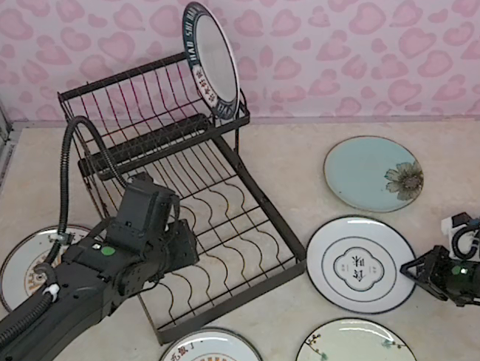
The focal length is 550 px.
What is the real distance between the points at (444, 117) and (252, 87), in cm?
44.1
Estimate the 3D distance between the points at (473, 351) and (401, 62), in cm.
58.1
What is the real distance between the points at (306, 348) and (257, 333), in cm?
8.7
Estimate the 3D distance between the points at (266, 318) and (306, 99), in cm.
50.8
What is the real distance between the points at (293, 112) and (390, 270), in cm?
43.3
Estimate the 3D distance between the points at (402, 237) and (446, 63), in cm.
39.6
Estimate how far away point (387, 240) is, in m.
1.026
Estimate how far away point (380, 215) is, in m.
1.069
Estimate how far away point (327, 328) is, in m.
0.906
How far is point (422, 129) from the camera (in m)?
1.229
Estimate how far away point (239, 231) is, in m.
1.022
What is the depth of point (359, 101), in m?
1.238
